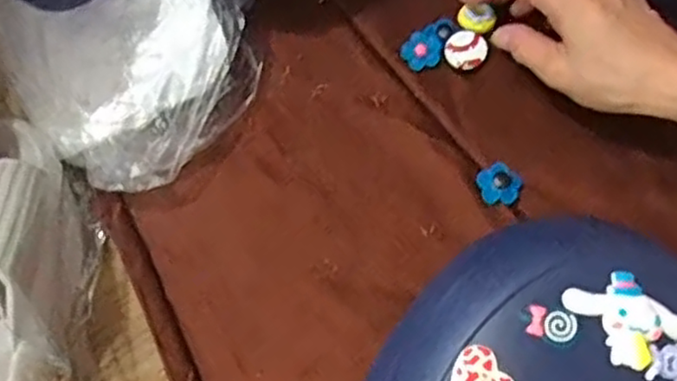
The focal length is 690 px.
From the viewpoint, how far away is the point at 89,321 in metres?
0.417

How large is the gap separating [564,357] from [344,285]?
0.140m

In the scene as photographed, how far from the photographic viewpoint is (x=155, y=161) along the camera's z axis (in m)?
0.416

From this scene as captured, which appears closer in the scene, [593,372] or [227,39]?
[593,372]

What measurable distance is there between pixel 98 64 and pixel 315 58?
0.139 meters

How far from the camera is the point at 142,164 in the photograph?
41.5cm

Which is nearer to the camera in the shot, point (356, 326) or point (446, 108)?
point (356, 326)

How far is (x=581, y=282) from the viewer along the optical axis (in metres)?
0.309

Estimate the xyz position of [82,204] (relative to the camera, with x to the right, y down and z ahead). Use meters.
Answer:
(-0.163, 0.009, 0.440)

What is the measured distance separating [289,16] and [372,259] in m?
0.180

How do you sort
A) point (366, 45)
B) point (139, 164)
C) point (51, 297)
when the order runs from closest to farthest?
point (51, 297), point (139, 164), point (366, 45)

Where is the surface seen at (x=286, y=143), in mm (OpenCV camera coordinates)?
(-33, -30, 442)

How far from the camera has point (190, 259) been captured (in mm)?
425

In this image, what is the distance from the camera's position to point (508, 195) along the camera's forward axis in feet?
1.325

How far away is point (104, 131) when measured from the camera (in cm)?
42.5

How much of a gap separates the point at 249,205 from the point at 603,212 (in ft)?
0.698

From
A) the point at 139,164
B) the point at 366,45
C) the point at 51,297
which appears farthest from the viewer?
the point at 366,45

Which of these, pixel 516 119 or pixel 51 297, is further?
pixel 516 119

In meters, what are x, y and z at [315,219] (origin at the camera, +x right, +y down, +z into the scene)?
(-0.014, 0.018, 0.421)

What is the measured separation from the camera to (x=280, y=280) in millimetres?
414

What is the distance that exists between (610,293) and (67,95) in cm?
33.0

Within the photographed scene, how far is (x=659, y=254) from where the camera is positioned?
0.330 meters

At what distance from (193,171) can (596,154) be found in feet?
0.819
